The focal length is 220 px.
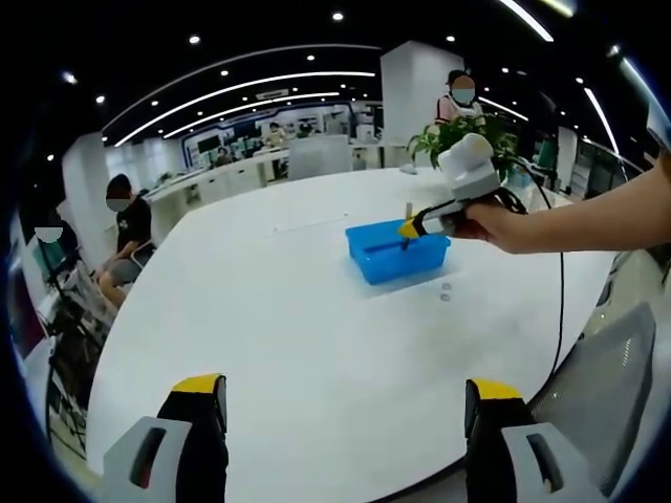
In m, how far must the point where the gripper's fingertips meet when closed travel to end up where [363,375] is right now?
0.145

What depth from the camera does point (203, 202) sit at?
2.130m

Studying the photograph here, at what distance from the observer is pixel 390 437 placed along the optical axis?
0.179 m

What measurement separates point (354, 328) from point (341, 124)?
10.997 ft

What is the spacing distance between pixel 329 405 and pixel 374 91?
6102mm

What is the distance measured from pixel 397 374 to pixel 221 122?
18.976 feet

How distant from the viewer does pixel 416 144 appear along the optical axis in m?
0.659

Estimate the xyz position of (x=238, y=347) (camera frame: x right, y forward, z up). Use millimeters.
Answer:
(-158, 282, -112)

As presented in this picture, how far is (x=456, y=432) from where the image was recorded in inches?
6.64

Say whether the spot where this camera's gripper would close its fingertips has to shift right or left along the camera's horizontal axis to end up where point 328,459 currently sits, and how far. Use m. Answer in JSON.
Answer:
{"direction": "left", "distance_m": 0.022}

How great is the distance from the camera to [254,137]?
3971mm

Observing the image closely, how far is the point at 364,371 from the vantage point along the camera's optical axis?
24.8 centimetres

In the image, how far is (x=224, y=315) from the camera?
0.332m

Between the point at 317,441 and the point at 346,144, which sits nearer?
the point at 317,441

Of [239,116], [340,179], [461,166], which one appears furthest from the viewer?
[239,116]

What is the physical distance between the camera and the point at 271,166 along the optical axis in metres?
3.244

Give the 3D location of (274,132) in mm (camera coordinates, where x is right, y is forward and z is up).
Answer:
(-1652, 4150, 3139)

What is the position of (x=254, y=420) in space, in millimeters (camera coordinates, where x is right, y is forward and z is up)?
(-107, 196, -174)

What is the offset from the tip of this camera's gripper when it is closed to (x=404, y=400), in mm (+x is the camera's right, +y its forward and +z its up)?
(61, 96, -88)

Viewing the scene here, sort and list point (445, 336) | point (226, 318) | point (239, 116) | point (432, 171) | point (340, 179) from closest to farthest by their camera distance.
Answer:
1. point (445, 336)
2. point (226, 318)
3. point (340, 179)
4. point (432, 171)
5. point (239, 116)

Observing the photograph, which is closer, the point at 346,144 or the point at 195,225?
the point at 195,225

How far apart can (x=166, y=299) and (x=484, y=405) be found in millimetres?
556

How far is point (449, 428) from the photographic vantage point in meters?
0.175

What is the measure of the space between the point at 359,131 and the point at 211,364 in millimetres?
3331

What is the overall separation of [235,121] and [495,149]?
213.67 inches

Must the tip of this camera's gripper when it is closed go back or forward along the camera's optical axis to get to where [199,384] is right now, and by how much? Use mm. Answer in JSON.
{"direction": "back", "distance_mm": 39}

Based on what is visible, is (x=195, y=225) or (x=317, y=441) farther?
(x=195, y=225)
